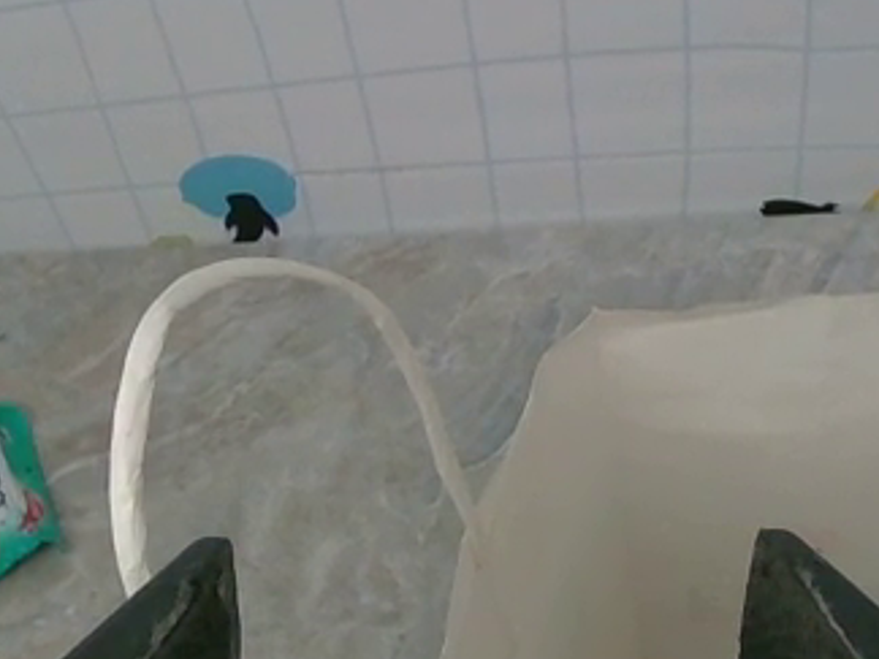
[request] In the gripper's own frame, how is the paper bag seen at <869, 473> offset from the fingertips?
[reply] right: 10.2 cm, down: 11.5 cm and forward: 15.2 cm
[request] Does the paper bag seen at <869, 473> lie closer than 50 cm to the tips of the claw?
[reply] yes
